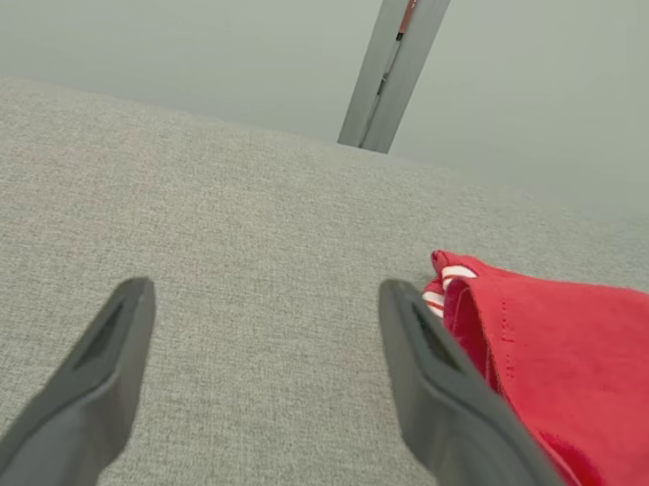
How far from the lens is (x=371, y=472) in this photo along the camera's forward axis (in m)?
0.206

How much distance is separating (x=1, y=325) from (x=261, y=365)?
0.347 feet

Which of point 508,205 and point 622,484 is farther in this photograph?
point 508,205

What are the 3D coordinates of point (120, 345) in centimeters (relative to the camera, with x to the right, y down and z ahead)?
(-3.1, 1.6, 8.3)

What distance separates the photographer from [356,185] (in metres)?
0.395

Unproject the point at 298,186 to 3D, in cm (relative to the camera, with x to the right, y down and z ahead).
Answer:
(-1.7, -3.7, 36.5)

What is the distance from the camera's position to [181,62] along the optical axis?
26.94 inches

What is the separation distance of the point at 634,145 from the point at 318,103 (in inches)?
18.04

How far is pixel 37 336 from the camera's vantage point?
0.206 metres

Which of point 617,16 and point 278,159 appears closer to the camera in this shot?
point 278,159

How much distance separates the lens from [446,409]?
0.079 metres

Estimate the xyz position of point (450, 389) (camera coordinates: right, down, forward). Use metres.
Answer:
(0.018, 0.021, 0.081)

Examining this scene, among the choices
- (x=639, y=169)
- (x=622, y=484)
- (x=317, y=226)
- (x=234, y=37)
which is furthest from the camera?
(x=639, y=169)

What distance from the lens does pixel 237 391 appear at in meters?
0.216

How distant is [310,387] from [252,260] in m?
0.081

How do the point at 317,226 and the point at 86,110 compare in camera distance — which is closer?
the point at 317,226

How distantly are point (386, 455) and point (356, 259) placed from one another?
12.3cm

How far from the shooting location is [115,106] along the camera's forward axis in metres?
0.409

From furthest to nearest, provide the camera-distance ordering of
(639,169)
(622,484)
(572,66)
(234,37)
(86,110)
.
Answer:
(639,169), (572,66), (234,37), (86,110), (622,484)

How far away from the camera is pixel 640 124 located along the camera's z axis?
2.724 ft

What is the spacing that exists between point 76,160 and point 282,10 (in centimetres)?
43.5

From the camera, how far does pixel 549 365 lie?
224 millimetres

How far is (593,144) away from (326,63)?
1.318 ft
